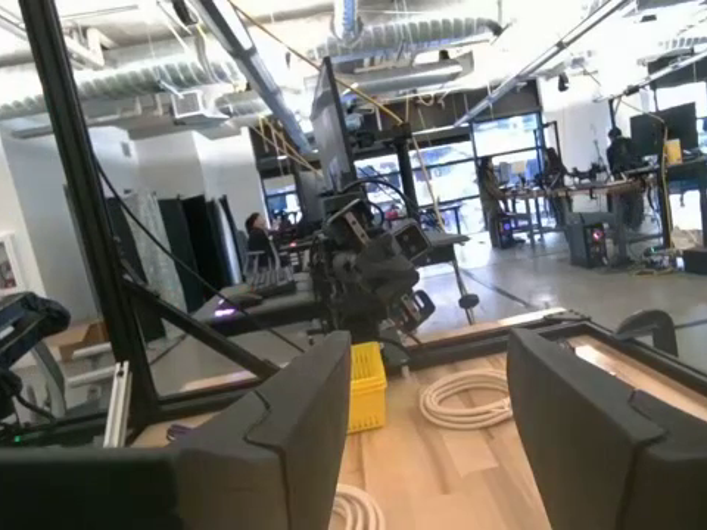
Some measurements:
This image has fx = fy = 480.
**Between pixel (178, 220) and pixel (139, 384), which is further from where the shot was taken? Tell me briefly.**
Pixel (178, 220), by depth.

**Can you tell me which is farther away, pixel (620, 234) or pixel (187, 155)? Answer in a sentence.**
That would be pixel (187, 155).

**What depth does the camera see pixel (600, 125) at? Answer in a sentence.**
The depth is 5.23 m.

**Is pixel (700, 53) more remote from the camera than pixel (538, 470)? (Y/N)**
Y

